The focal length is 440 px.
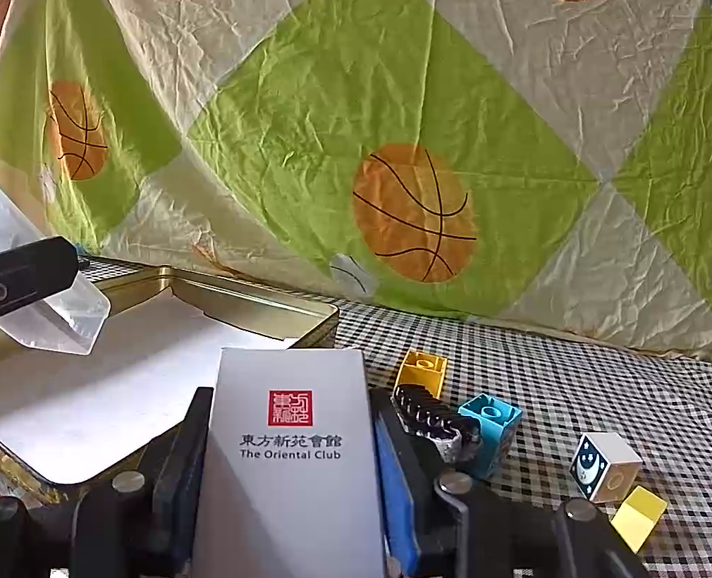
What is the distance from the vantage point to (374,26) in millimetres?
462

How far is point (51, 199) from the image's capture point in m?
0.570

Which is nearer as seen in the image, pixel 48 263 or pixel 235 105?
pixel 48 263

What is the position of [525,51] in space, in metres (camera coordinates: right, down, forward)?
(0.220, -0.286, 0.448)

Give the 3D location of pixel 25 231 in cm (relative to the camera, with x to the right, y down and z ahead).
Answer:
(-10.7, -1.9, 11.1)

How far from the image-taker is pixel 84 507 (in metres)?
0.060

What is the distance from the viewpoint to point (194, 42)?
0.485 m

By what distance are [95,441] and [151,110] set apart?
0.505m

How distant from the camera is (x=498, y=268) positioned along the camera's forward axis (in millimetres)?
510

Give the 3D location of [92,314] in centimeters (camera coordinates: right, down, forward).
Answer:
(-10.2, 1.0, 14.6)

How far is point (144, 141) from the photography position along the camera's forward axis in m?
0.542

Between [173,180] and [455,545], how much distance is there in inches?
23.39

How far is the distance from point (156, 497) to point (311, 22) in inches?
21.51

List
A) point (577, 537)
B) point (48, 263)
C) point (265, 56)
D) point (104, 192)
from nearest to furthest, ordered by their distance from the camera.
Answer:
point (577, 537) < point (48, 263) < point (265, 56) < point (104, 192)

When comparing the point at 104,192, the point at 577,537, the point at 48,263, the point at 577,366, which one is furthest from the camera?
the point at 104,192

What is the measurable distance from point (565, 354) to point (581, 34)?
1.324 ft

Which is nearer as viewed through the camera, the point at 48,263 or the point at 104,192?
the point at 48,263

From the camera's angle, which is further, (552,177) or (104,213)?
(104,213)

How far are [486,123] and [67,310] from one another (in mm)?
476

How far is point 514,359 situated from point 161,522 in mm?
440

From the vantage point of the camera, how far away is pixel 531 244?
0.499 m

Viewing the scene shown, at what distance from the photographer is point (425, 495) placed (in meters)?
0.078

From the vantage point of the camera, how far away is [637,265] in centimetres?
48.2
